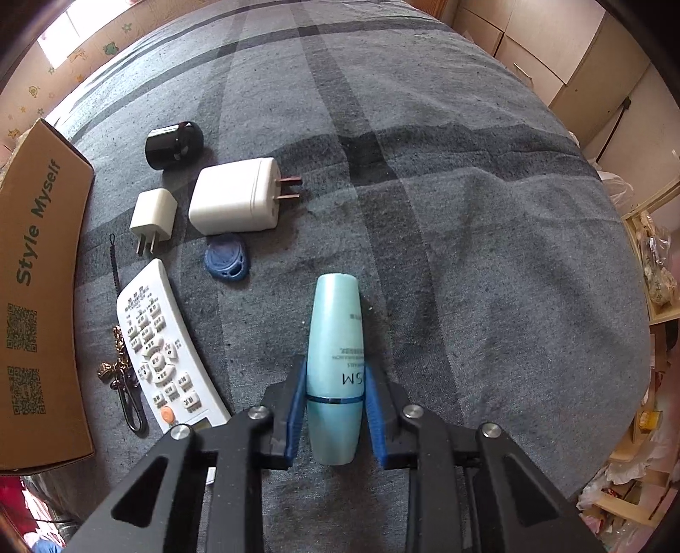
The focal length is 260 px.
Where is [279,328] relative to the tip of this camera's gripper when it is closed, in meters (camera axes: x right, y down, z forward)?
(-0.029, -0.020, 0.001)

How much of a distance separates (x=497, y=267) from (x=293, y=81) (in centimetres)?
22.9

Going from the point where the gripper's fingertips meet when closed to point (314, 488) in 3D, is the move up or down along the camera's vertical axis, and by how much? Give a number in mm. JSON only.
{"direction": "down", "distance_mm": 62}

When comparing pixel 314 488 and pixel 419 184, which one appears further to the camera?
pixel 419 184

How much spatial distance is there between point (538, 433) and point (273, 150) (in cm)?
24.5

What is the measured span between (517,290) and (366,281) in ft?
0.28

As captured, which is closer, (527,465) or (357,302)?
(527,465)

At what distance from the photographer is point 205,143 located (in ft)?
0.55

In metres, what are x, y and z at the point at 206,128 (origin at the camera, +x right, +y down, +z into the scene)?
(-0.110, -0.143, 0.171)

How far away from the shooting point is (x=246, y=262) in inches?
5.39

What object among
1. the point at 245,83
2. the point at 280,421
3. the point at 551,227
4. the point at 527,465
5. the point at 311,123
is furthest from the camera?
the point at 245,83

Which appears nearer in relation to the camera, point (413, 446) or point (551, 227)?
point (413, 446)

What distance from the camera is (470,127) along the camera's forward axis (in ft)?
0.50

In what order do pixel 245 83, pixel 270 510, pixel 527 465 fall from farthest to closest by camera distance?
pixel 245 83 → pixel 270 510 → pixel 527 465

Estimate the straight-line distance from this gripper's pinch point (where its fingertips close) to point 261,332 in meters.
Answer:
0.04

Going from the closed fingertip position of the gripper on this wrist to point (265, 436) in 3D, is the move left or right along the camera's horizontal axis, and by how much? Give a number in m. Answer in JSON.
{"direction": "left", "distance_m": 0.023}

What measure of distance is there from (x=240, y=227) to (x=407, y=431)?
0.422ft

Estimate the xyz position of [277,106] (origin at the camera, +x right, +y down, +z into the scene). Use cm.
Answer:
(-4.7, -15.4, 17.0)

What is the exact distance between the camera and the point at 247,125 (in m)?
0.17

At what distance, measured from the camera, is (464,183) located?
5.50 inches

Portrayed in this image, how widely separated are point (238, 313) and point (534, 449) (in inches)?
7.42

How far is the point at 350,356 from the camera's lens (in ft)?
0.35

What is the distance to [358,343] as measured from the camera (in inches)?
4.36

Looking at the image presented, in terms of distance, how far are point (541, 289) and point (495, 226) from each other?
4.7cm

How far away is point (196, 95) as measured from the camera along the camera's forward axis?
0.19 meters

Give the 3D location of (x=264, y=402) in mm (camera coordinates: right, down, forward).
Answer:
(-26, 40, 89)

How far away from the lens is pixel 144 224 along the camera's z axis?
13.1 centimetres
